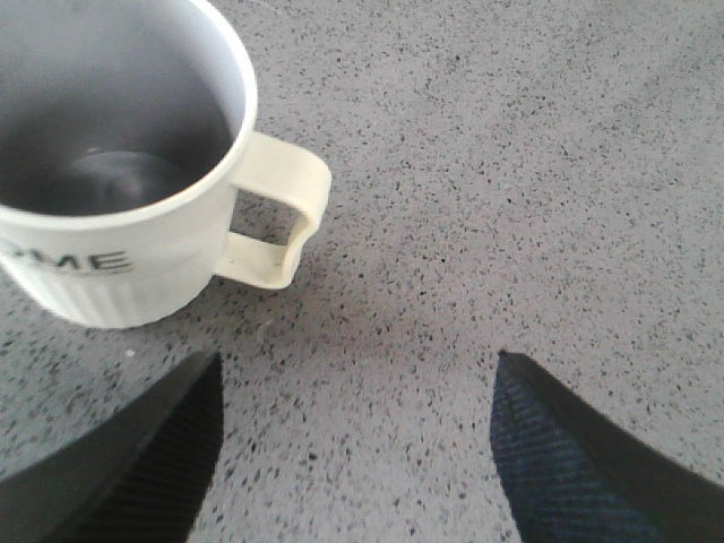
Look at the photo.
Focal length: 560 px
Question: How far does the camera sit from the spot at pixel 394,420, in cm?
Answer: Approximately 21.7 cm.

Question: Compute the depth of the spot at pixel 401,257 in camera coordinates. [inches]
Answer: Approximately 9.7 in.

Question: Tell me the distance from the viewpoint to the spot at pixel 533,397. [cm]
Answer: Approximately 8.7 cm.

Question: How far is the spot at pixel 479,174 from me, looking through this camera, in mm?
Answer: Approximately 278 mm.

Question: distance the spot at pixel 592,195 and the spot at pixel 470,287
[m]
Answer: Approximately 0.096 m.

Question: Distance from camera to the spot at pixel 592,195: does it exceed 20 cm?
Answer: Yes.

